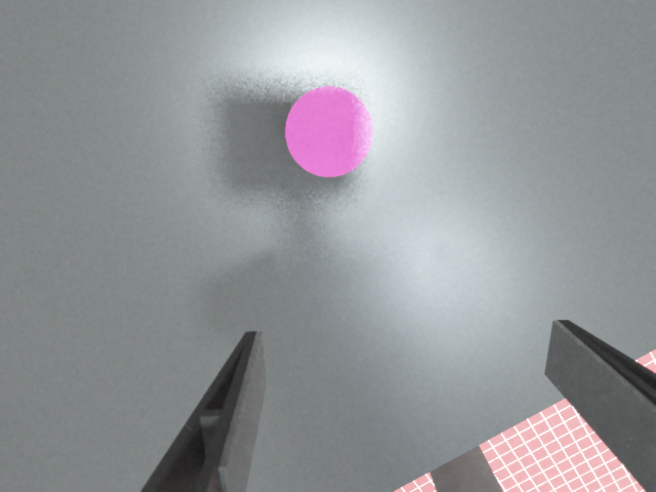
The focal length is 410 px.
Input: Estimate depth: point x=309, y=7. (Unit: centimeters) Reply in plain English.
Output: Roughly 17.9 cm.
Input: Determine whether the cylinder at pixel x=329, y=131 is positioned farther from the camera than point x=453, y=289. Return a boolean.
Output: false
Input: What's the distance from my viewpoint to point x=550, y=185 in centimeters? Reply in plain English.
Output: Somewhere near 20.5 cm.
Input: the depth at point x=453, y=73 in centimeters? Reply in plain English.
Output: Maybe 18.9 cm.
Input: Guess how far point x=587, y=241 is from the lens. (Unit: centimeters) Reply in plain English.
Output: I'd say 21.5 cm.
